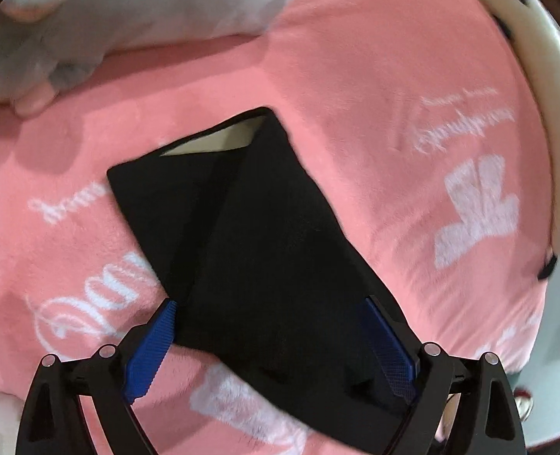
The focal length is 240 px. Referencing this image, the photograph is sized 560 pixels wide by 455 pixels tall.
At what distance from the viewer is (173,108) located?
0.182 m

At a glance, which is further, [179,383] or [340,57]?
[340,57]

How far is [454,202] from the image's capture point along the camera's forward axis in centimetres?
39.5

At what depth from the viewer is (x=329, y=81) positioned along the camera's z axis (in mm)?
339

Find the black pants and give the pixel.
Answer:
(246, 247)

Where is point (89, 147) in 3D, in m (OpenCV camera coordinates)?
(-0.133, -0.058, 0.122)

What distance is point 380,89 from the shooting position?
1.089ft

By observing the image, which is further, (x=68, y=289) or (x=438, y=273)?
(x=438, y=273)

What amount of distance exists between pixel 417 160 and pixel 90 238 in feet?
1.537

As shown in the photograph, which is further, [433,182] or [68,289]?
[433,182]

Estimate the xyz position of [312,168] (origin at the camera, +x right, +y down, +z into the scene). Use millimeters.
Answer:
(45, -83, 330)

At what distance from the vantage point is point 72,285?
0.312ft

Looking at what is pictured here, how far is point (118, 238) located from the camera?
12.8 centimetres

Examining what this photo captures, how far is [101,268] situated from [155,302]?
0.042 m

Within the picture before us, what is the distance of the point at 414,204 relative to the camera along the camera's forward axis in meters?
0.409

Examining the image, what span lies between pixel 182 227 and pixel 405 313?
0.479 meters

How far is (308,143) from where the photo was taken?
1.124 feet

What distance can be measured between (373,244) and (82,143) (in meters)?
0.448
